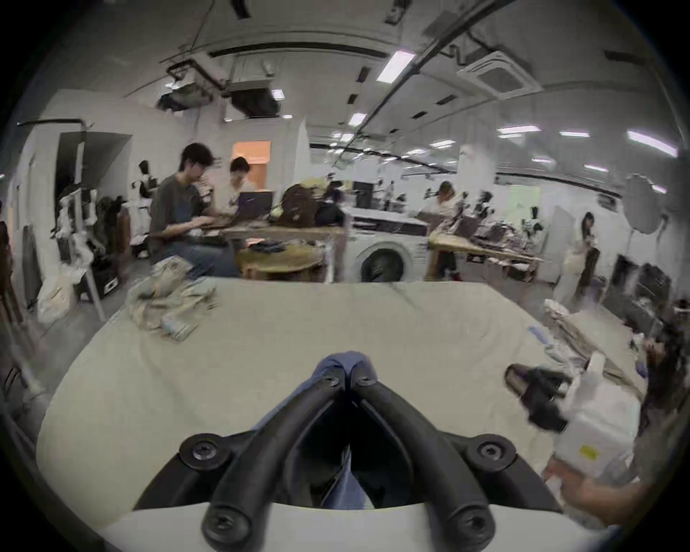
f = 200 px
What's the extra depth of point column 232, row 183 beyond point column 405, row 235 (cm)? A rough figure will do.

Looks like 32 cm.

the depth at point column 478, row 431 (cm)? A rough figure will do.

I'd estimate 31 cm.

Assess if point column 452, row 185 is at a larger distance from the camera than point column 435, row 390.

yes

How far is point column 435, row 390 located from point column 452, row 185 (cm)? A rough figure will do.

roughly 229 cm

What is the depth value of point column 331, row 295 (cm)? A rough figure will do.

Looks like 85 cm.

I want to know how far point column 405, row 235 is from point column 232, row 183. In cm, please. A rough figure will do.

Estimated: 164 cm.

